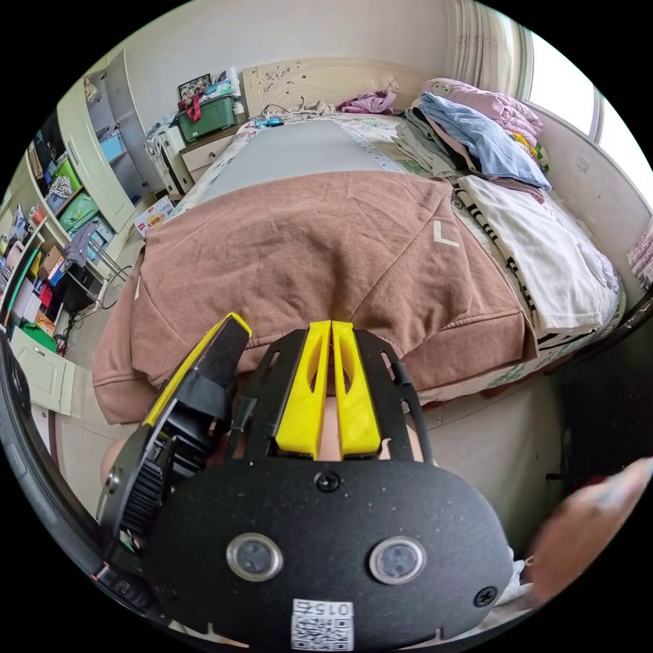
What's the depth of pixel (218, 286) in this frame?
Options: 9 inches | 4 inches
9 inches
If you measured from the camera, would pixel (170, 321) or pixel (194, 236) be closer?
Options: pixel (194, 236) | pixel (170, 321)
pixel (170, 321)
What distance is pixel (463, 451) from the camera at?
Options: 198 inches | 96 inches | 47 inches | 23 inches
23 inches
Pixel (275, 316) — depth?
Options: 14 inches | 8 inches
8 inches
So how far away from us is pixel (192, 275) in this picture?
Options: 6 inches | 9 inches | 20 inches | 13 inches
9 inches
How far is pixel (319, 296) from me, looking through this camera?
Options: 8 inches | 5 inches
8 inches
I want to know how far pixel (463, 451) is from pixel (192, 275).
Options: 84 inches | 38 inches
38 inches
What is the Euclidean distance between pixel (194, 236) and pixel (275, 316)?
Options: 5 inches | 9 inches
9 inches
